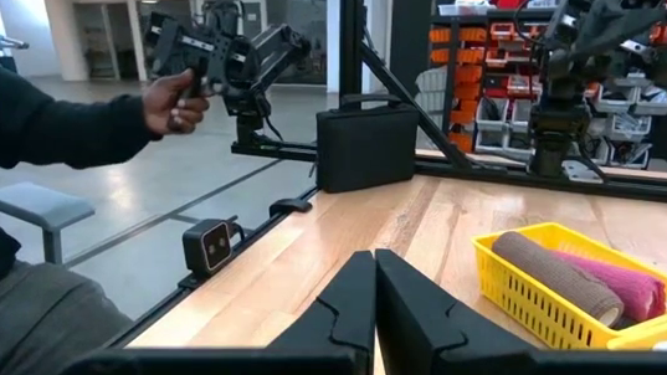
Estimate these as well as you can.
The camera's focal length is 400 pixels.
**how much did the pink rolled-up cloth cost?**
i can't tell its price from a photo.

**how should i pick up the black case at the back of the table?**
lift it by the top handle

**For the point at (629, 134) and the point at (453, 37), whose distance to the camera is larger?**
The point at (453, 37).

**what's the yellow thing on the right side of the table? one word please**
basket

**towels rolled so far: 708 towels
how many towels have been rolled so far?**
708 towels have been rolled so far.

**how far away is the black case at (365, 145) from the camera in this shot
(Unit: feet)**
~2.3 ft.

